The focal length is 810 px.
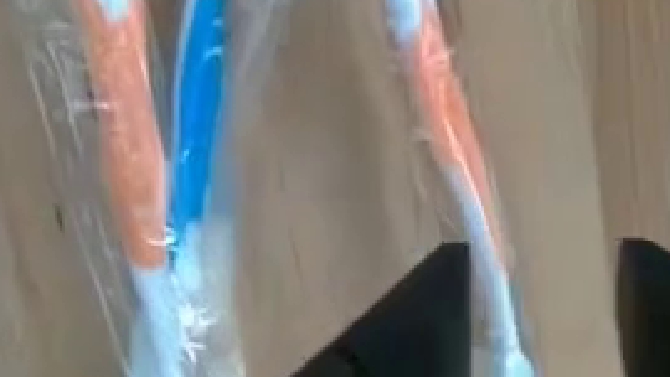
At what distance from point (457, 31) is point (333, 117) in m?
0.033

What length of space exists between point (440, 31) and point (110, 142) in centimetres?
7.0

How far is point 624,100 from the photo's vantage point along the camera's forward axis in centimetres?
17.5

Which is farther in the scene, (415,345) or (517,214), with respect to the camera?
(517,214)

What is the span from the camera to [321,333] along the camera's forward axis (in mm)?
183

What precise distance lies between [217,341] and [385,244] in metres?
0.041

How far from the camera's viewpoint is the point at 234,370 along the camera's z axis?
0.184 meters

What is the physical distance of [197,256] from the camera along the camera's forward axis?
0.174 m

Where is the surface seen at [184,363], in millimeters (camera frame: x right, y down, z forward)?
(-31, 37, 182)

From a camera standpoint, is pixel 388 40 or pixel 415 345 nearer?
pixel 415 345

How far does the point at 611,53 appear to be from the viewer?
0.172 metres

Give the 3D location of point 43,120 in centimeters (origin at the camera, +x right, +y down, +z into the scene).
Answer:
(-5.9, -1.5, 17.9)

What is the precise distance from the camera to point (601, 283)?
184 mm

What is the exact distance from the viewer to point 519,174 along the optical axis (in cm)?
17.7

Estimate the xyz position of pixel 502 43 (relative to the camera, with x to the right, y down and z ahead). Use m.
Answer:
(0.036, -0.032, 0.171)

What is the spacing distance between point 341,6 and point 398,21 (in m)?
0.012

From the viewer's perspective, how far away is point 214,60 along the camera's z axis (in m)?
0.165

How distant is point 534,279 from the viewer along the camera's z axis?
0.182m

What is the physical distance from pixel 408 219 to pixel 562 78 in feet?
0.153

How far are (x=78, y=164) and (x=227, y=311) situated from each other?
0.044m
